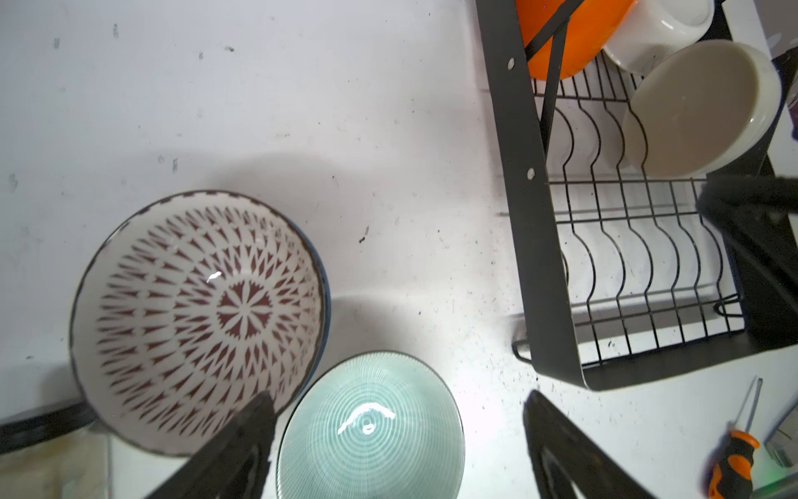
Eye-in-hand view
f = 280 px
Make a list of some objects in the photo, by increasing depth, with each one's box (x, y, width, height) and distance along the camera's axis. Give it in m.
- patterned bowl: [70, 191, 260, 265]; 0.172 m
- light green bowl: [276, 352, 188, 147]; 0.221 m
- white cup: [622, 40, 159, 138]; 0.255 m
- white cup: [603, 0, 111, 75]; 0.286 m

